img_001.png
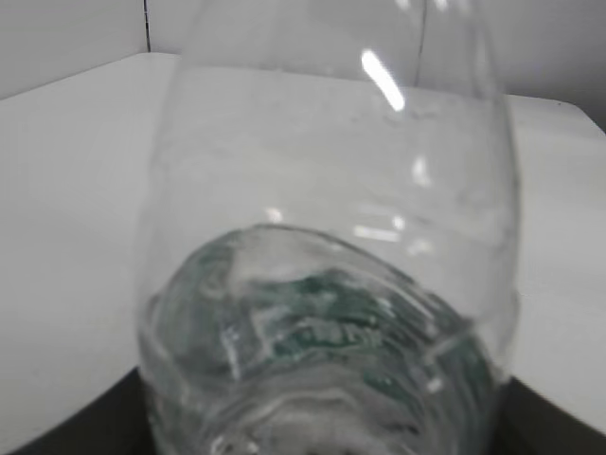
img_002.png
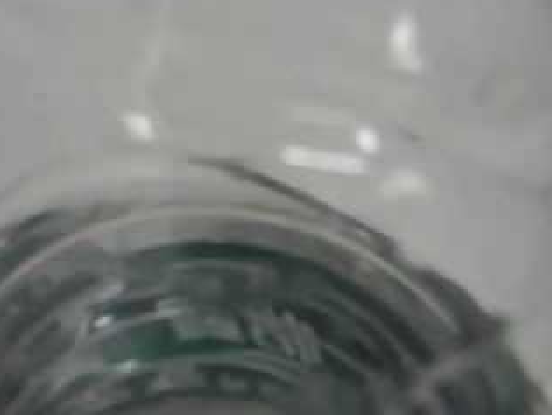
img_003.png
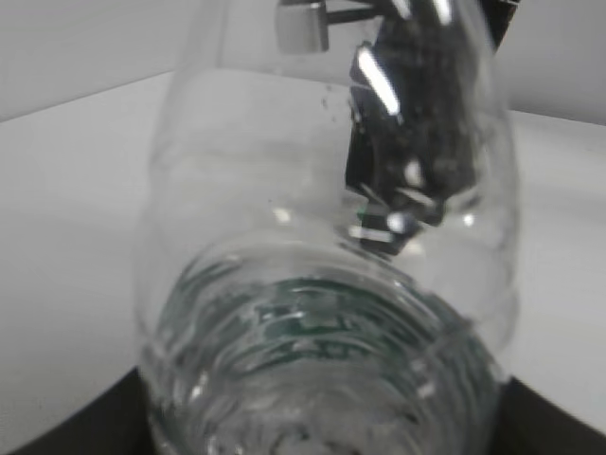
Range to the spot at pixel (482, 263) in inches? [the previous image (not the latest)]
11
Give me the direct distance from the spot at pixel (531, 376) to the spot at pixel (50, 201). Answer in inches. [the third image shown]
11
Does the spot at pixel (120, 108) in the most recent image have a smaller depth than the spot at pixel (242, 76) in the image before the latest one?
nope
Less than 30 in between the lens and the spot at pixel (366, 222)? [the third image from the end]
yep
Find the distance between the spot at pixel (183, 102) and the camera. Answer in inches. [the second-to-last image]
13
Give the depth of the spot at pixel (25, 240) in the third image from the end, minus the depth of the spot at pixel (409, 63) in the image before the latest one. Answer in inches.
-5
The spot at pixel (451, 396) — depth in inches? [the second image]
4
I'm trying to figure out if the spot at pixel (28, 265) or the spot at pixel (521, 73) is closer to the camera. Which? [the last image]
spot at pixel (28, 265)
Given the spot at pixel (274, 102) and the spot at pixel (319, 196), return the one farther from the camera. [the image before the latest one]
spot at pixel (274, 102)
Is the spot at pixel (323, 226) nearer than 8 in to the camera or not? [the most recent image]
nope
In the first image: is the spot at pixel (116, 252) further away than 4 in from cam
yep
